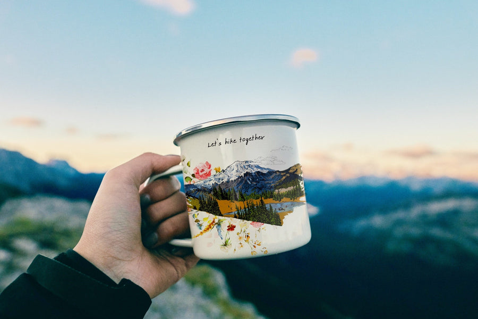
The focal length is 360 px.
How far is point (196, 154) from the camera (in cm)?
20.2
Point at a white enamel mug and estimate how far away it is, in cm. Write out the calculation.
Location: (242, 187)
Edge pixels: (236, 117), (250, 256)
Size in the image = sqrt((250 - 236)^2 + (256 - 117)^2) = 140 px
Real size: about 7.6 cm
Depth = focal length * real size / size in the image = 360 * 7.6 / 140 = 19.5 cm
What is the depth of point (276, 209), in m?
0.20
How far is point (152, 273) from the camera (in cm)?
24.5
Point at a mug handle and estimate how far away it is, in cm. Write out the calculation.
Location: (165, 175)
Edge pixels: (164, 170), (182, 246)
Size in the image = sqrt((182 - 164)^2 + (246 - 170)^2) = 78 px
Real size: about 5.1 cm
Depth = focal length * real size / size in the image = 360 * 5.1 / 78 = 23.5 cm
